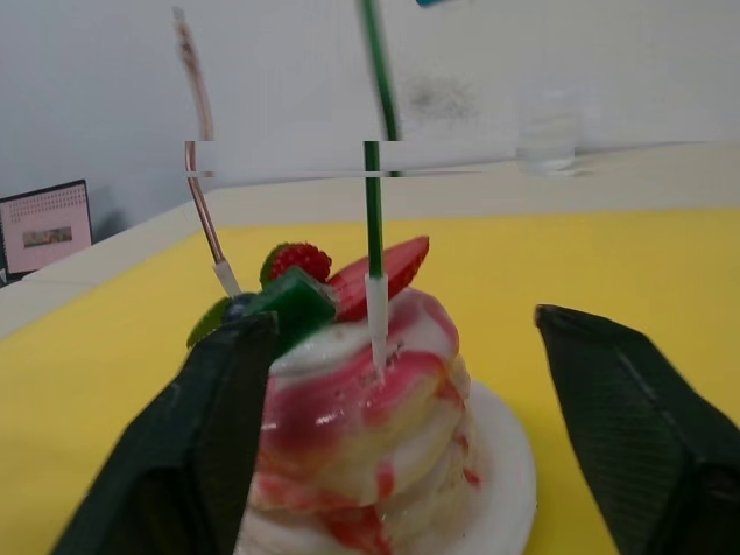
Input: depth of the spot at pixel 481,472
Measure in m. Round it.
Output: 0.14 m or so.
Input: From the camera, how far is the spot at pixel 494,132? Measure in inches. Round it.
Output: Estimated at 25 in.
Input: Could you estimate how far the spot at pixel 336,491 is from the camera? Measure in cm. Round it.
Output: Maybe 11 cm.
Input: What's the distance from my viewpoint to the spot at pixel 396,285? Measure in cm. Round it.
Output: Depth: 12 cm.
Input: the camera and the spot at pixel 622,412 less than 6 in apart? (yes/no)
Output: Yes.
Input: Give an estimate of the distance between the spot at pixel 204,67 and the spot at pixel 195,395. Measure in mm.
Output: 886 mm
